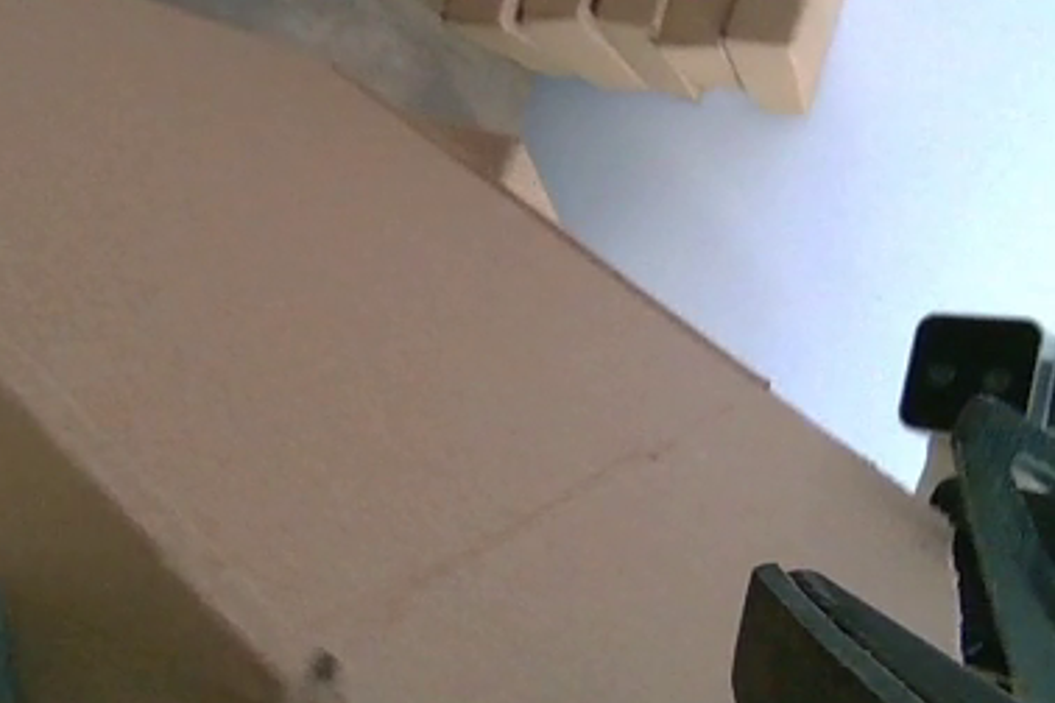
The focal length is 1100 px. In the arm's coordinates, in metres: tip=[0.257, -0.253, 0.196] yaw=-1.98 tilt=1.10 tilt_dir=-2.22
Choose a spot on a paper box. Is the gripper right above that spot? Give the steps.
Paper box: pixel (302, 283)
Where the gripper would land: (375, 633)
Offset right in the picture ~ 0.059 m (measured parallel to the ground, though from here the point appears left of the landing spot)
Offset up in the picture ~ -0.019 m (measured parallel to the ground, though from here the point appears above the landing spot)
Picture right, in the arm's axes = (cos(yaw), sin(yaw)) = (cos(-1.98), sin(-1.98)) = (-0.398, -0.917)
Picture up, in the arm's axes = (-sin(yaw), cos(yaw)) = (0.917, -0.398)
Move = offset right * picture right + offset up * picture up = 0.059 * (-0.398, -0.917) + (-0.019) * (0.917, -0.398) = (-0.041, -0.047) m
Target = tip + move = (0.257, -0.253) + (-0.041, -0.047) = (0.216, -0.300) m
Distance to move = sqrt((-0.041)**2 + (-0.047)**2) = 0.062 m
Lined up (within 0.02 m)? 0.062 >= 0.02, so no
